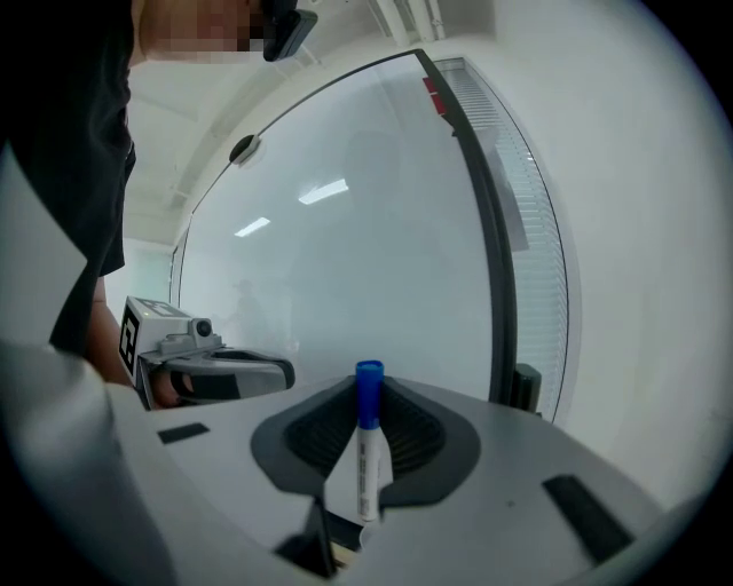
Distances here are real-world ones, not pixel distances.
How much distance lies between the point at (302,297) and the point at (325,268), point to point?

Best guess: 5.3cm.

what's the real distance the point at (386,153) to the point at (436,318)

Estimated: 20.9cm.

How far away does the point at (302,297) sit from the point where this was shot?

That's 22.7cm.

